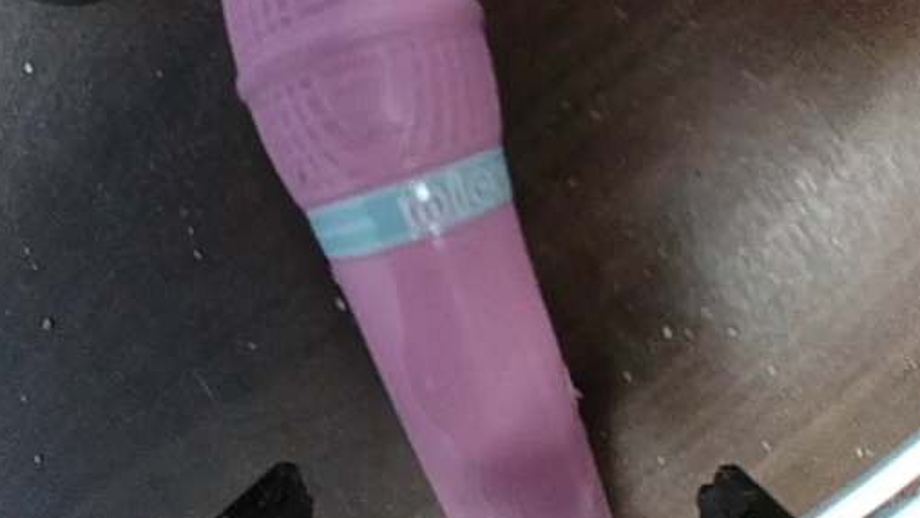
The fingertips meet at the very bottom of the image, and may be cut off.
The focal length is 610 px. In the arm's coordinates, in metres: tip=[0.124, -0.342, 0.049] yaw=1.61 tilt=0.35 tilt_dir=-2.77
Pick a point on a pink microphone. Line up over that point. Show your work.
Pink microphone: pixel (352, 9)
Where the gripper would land: (512, 475)
Gap right in the picture ≈ -0.023 m
Gap up in the picture ≈ 0.079 m
Picture right, in the arm's axes = (cos(yaw), sin(yaw)) = (cos(1.61), sin(1.61)) = (-0.039, 0.999)
Picture up, in the arm's axes = (-sin(yaw), cos(yaw)) = (-0.999, -0.039)
Move = gap right × picture right + gap up × picture up = -0.023 × (-0.039, 0.999) + 0.079 × (-0.999, -0.039) = (-0.078, -0.026) m
New position = tip + move = (0.124, -0.342) + (-0.078, -0.026) = (0.046, -0.368) m
Length of the move = √((-0.078)² + (-0.026)²) = 0.082 m
Lined up already (within 0.02 m)? 0.082 ≥ 0.02, so no
